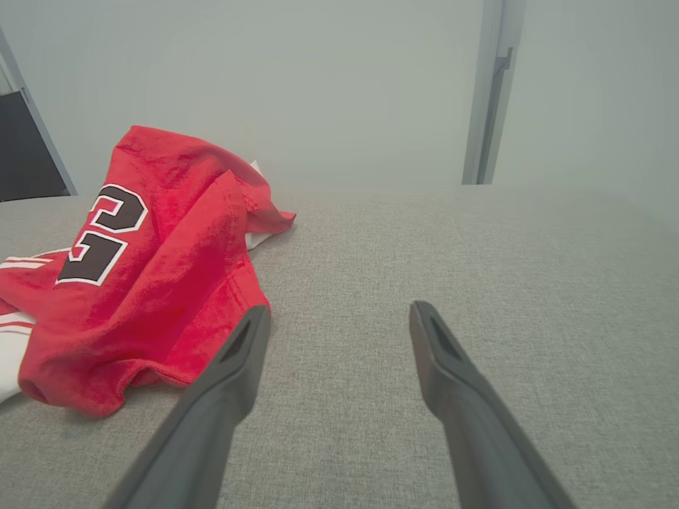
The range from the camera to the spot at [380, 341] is 0.228 m.
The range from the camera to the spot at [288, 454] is 0.173 m.
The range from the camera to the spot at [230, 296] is 0.250 m.
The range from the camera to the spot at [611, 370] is 0.204 m.
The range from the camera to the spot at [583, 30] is 0.623 m.
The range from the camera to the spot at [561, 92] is 0.677 m.
